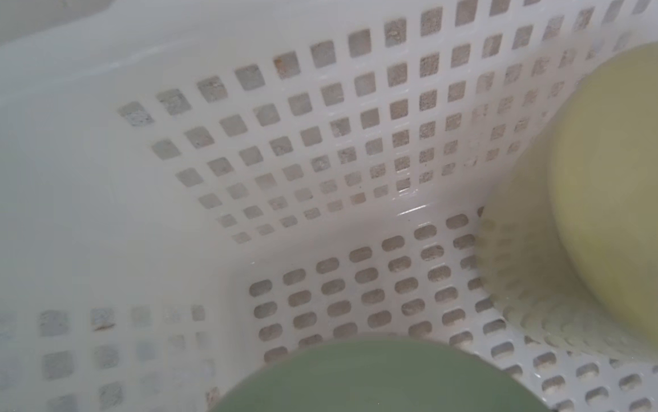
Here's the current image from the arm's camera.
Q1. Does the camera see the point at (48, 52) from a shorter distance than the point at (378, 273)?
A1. Yes

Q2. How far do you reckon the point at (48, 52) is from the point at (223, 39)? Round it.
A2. Somewhere around 4 cm.

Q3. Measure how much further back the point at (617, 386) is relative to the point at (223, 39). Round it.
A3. It's 4 cm farther away.

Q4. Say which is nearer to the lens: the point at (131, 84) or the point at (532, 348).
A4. That would be the point at (131, 84).

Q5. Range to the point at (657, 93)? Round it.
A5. Its depth is about 8 cm.

